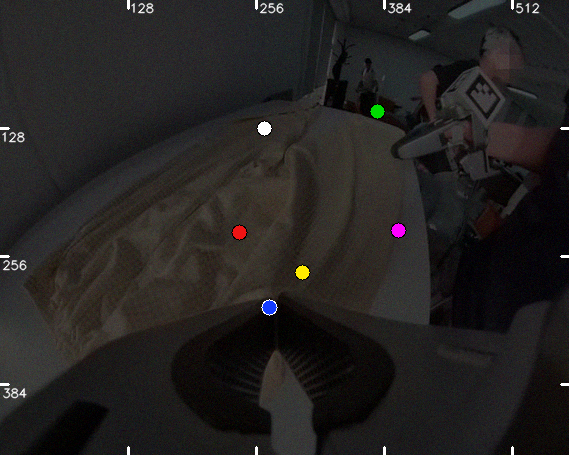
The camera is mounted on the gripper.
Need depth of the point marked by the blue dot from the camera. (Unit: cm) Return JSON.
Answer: {"estimate_cm": 10.0}
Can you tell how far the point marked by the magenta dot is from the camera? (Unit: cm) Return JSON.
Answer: {"estimate_cm": 24.5}
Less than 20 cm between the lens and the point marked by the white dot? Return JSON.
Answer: {"estimate": false}
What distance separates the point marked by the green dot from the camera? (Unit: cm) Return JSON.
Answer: {"estimate_cm": 398.7}
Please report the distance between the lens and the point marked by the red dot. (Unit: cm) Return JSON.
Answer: {"estimate_cm": 20.4}
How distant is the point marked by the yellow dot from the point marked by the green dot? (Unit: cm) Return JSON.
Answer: {"estimate_cm": 552.1}
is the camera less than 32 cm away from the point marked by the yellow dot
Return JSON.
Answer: {"estimate": true}
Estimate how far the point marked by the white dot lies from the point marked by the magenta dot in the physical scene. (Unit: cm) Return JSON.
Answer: {"estimate_cm": 41.2}
